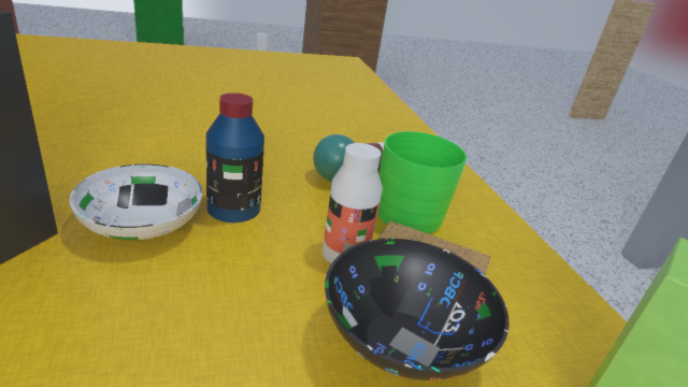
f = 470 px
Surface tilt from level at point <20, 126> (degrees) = 90
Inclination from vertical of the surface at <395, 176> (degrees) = 2
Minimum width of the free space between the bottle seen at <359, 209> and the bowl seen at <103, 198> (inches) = 4.6
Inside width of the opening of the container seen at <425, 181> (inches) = 3.2
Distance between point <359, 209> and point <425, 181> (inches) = 3.6
